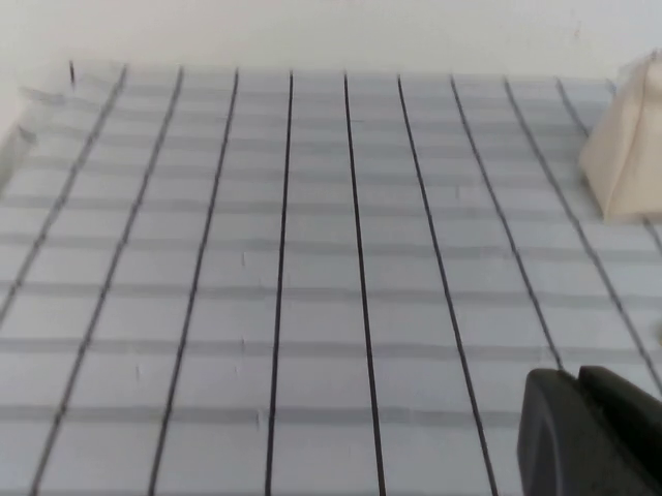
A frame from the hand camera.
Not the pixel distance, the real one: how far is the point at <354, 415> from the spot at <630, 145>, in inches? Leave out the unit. 10.1
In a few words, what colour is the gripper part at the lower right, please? Dark grey or black
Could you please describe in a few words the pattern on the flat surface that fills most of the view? A grid of crossing lines
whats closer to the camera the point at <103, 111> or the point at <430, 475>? point at <430, 475>
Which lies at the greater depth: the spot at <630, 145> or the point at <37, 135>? point at <37, 135>
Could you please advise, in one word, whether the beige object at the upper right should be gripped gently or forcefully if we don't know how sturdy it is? Gently
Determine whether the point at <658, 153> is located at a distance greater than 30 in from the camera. Nope
